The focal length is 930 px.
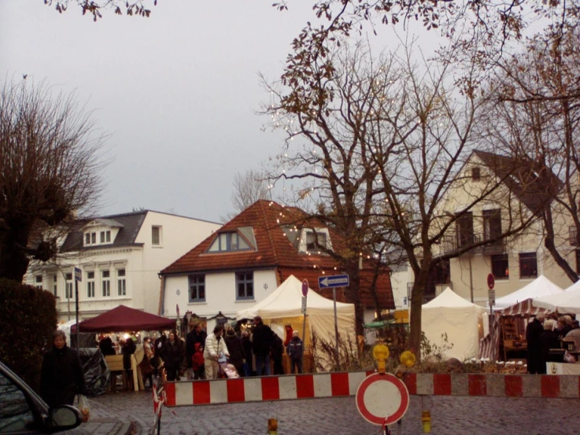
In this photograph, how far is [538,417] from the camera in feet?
47.8

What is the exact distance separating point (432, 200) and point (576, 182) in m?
16.9

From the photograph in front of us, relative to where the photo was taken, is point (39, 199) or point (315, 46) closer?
point (315, 46)

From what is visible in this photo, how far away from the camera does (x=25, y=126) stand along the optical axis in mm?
20904

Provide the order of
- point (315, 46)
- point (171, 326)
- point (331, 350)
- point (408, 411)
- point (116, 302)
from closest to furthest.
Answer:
point (315, 46) < point (408, 411) < point (331, 350) < point (171, 326) < point (116, 302)

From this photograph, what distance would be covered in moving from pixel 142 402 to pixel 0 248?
5.73 metres

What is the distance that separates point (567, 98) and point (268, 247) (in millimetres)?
41274

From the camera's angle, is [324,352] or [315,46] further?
[324,352]

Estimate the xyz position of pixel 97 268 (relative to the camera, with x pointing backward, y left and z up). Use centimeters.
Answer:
(-6706, 1386, -368)

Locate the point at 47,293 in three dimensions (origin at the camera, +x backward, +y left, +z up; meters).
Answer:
(-18.51, 4.81, -1.50)

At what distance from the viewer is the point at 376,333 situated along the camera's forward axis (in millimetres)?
28485

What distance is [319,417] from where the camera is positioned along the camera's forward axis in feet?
52.4

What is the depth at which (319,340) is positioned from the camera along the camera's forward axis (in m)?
28.3

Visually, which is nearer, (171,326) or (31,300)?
(31,300)

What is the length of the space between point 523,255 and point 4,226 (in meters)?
42.4

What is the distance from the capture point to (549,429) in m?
12.9

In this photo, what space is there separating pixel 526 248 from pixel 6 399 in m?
52.9

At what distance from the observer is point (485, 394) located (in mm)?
12118

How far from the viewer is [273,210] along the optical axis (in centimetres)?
5531

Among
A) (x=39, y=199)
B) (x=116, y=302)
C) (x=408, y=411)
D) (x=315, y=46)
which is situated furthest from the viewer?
(x=116, y=302)

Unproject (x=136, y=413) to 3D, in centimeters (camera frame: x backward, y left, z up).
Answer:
(-1931, 318, -406)

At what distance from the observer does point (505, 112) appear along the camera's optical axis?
28.0 meters

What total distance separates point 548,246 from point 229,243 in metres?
25.3
